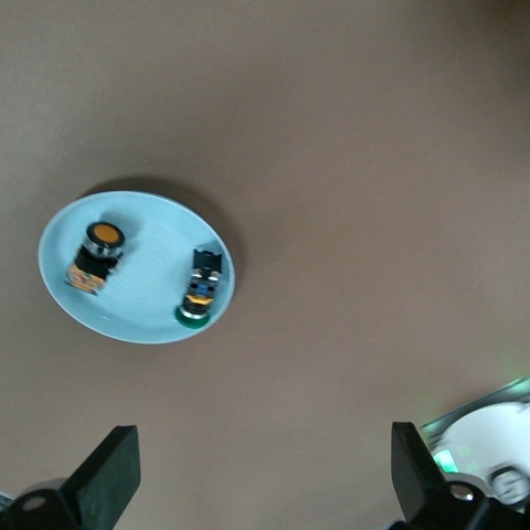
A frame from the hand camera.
Operator: By how much, and which way, is the light blue plate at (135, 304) off to the side of the gripper? Reply in plain English.
Robot: Seen from the wrist camera, the light blue plate is offset from the fingertips by 16.5 centimeters to the left.
